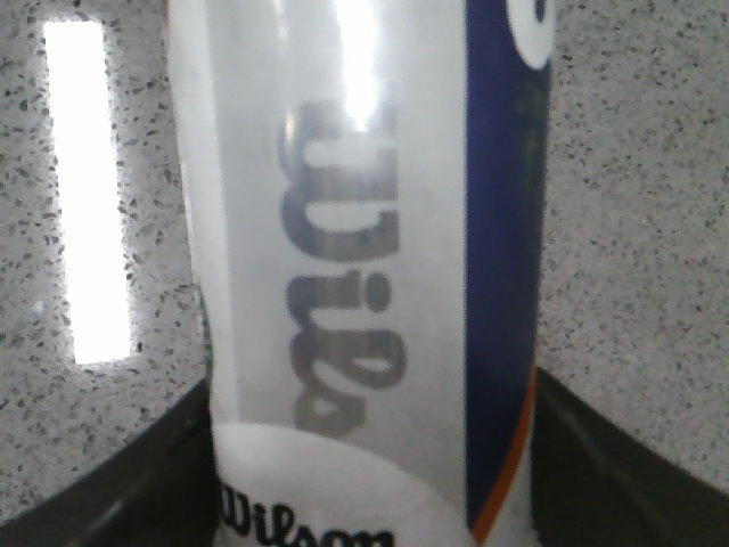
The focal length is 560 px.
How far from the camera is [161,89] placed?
166 millimetres

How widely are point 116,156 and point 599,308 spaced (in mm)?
165

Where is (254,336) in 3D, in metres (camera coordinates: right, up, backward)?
(-0.014, -0.010, -0.075)

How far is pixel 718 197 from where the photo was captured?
0.213 meters

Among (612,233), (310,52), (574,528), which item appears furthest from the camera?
(612,233)

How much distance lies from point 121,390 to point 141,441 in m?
0.081

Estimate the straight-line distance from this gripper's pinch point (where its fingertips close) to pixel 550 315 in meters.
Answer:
0.101

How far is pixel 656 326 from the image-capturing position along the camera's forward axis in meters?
0.204

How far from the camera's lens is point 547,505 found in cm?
9.7

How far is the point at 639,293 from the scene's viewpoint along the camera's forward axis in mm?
203

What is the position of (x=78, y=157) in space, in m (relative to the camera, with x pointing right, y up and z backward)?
(-0.080, 0.029, -0.160)

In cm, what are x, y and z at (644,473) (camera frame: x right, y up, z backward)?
(3.7, -2.8, -7.5)

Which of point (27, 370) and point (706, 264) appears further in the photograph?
point (706, 264)

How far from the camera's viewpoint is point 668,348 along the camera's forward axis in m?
0.205

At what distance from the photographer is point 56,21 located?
0.160 meters

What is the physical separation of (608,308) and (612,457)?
0.133m

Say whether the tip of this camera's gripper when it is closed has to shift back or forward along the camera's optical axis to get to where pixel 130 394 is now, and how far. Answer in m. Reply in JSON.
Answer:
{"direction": "forward", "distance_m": 0.045}

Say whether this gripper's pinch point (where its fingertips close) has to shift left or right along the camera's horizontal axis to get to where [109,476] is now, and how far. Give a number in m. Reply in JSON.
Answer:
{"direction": "left", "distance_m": 0.038}

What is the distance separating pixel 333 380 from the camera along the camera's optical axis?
0.074m

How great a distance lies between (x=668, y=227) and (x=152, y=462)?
19.4cm

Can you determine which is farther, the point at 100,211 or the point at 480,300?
the point at 100,211

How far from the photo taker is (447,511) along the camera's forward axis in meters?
0.082

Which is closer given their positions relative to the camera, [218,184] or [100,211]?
[218,184]

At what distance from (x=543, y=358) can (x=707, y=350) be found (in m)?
0.068

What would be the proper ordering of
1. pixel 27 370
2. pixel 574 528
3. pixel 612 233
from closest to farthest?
pixel 574 528 < pixel 27 370 < pixel 612 233

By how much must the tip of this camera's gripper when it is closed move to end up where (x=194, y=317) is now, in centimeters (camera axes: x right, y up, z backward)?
(-5.2, 1.5, -5.0)

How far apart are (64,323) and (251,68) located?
121 mm
